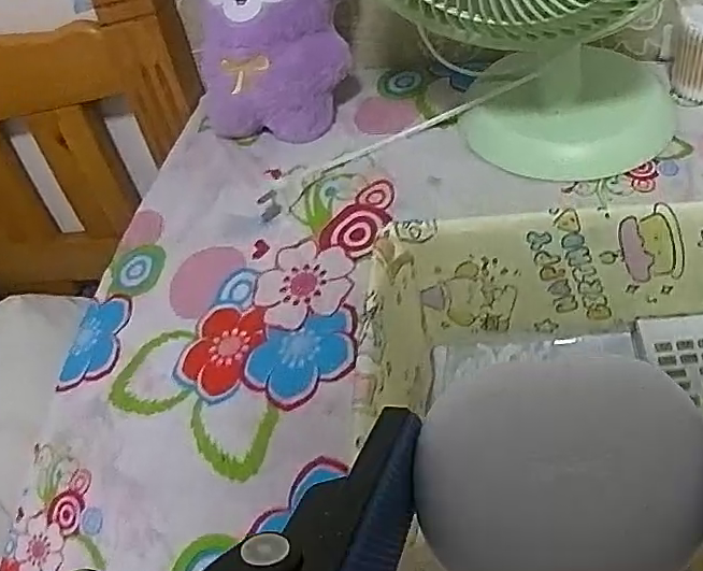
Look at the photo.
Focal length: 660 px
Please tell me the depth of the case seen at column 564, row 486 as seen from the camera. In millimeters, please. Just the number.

99

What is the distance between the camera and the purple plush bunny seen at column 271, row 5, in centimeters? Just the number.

48.5

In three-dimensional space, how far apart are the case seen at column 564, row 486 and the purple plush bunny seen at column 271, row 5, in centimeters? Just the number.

47.0

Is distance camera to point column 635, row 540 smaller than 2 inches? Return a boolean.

False

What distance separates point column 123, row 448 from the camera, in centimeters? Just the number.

39.0

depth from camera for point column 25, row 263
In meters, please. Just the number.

0.885

